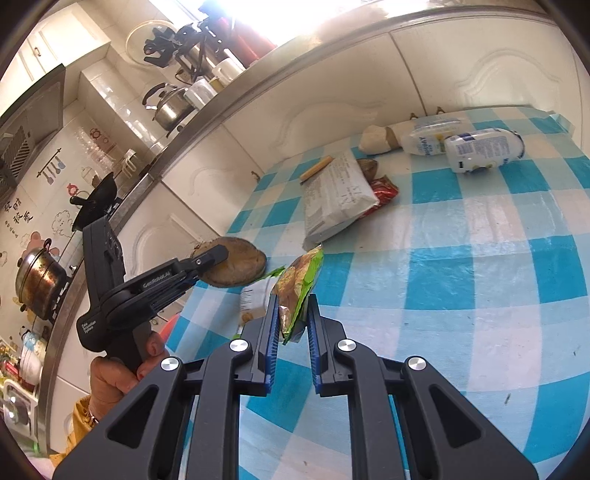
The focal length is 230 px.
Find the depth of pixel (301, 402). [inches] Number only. 5.7
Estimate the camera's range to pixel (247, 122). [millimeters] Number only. 439
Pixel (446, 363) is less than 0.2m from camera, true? yes
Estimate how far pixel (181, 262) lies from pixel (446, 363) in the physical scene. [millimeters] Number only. 225
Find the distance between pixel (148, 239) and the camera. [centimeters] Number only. 67.4
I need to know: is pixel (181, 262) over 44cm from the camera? no
